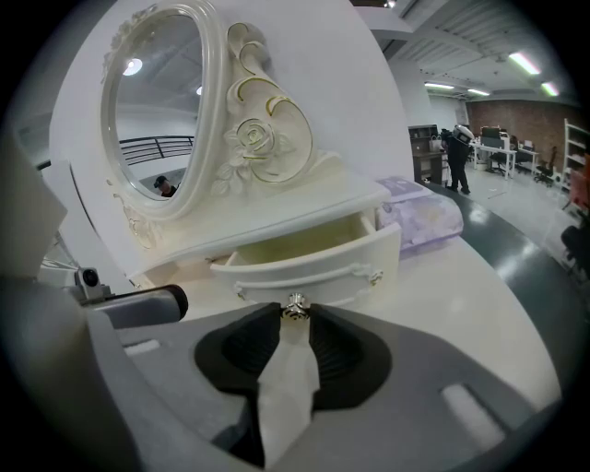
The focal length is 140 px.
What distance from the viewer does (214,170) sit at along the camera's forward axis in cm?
22.5

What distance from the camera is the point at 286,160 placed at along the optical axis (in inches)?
8.36

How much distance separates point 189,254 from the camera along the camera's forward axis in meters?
0.180

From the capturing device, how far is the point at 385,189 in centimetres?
10.8

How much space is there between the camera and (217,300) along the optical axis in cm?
21.3

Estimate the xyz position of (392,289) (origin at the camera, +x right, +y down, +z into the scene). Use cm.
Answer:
(10.1, 5.4, 12.3)

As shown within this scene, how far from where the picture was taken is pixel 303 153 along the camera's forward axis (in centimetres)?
19.9

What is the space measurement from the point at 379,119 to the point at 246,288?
1.082 ft

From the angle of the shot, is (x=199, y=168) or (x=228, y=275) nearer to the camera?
(x=228, y=275)

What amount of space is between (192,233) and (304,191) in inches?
11.51

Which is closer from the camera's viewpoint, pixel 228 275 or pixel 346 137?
pixel 228 275

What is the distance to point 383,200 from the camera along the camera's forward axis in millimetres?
108

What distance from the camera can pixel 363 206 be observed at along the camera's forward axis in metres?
0.109

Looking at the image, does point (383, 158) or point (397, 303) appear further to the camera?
point (383, 158)

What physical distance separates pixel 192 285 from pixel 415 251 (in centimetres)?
42.2

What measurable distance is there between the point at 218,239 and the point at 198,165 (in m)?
0.173

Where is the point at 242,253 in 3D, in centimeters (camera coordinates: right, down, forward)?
(-6.3, 2.0, 16.0)

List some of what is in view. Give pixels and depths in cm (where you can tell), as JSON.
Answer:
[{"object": "drawer", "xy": [313, 263], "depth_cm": 10.5}, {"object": "metal knob", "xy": [295, 307]}]
